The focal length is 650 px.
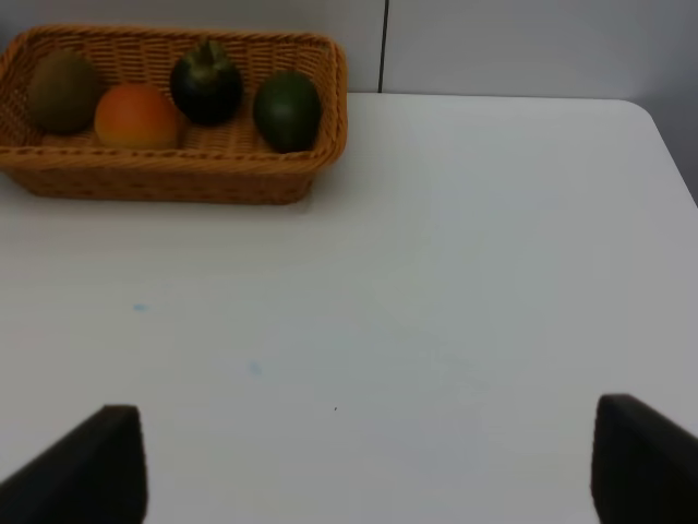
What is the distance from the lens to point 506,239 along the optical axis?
54.1 centimetres

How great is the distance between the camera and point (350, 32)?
0.633 m

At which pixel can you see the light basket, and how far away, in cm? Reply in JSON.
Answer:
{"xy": [176, 180], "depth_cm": 51.7}

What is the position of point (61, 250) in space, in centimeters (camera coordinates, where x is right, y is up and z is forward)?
(-22.3, 1.3, 51.8)

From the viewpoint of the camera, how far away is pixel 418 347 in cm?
46.3

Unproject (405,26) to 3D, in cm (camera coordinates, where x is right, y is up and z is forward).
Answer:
(5.5, 22.8, 63.0)

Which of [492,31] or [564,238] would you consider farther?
[492,31]

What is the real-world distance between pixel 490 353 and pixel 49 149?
1.145 feet

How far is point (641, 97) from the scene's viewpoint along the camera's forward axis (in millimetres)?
689

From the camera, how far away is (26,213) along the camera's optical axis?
0.545 meters

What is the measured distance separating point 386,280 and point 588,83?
337 mm

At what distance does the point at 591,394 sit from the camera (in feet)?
1.445

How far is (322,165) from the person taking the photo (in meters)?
0.494

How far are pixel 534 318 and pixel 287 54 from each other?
335mm

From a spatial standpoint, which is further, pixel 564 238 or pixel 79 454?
pixel 564 238

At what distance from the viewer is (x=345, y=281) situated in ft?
1.657

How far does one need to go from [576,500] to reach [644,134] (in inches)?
15.76

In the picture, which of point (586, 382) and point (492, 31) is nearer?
point (586, 382)
